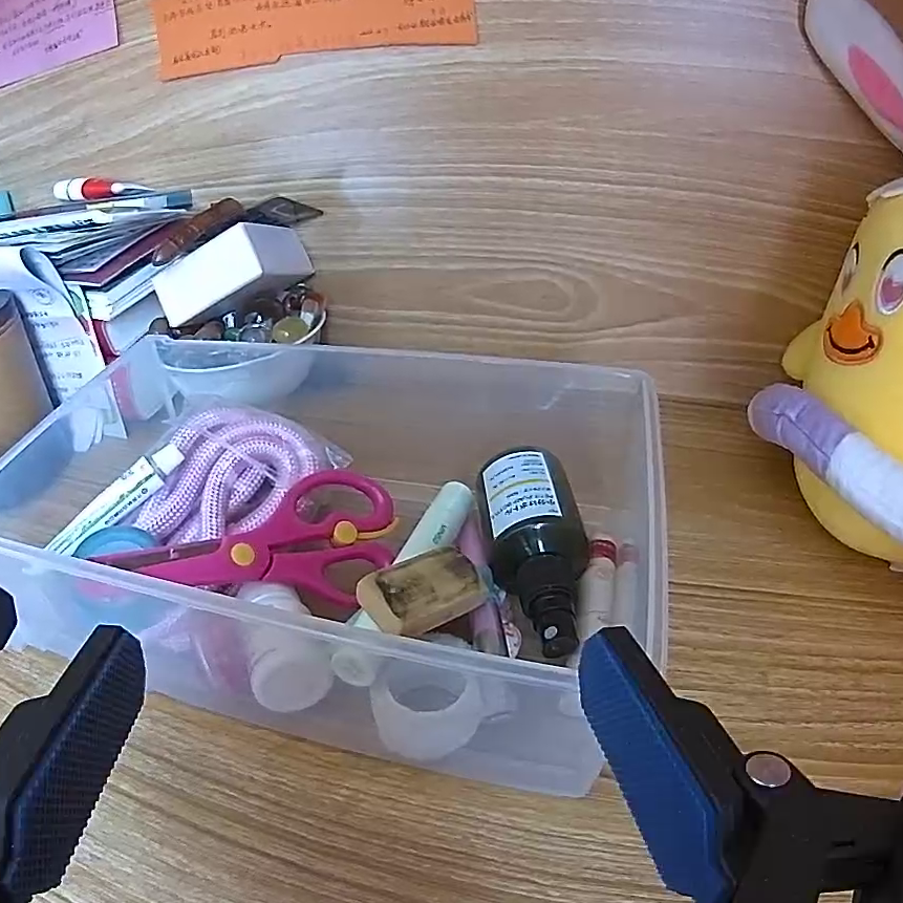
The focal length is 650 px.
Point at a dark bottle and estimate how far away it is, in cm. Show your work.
Pixel: (530, 514)
Opposite edges: (490, 561), (587, 543)
Size in pixels = sqrt((587 - 490)^2 + (561 - 543)^2) = 99 px
True size: about 3.8 cm
Distance from the camera = focal length * true size / size in pixels = 650 * 3.8 / 99 = 24.9 cm
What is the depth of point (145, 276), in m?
0.37
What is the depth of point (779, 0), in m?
0.21
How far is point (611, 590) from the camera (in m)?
0.24
